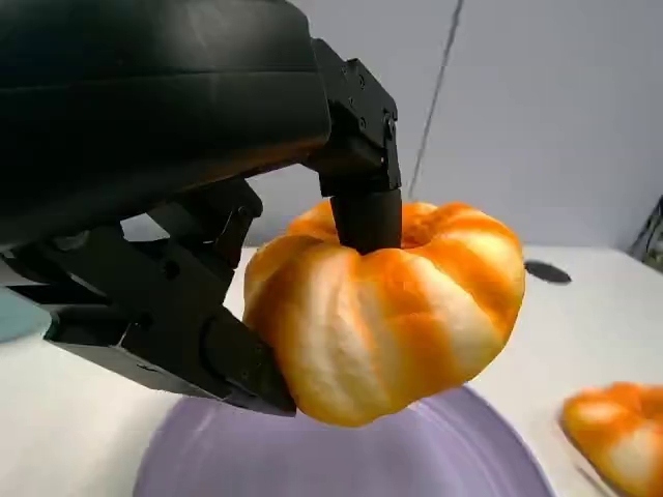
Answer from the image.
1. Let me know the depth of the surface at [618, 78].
about 422 mm
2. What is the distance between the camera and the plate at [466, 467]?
about 221 mm
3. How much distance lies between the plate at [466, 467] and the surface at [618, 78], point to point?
about 425 mm
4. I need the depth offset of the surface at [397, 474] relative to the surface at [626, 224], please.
about -296 mm
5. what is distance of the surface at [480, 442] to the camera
about 229 mm
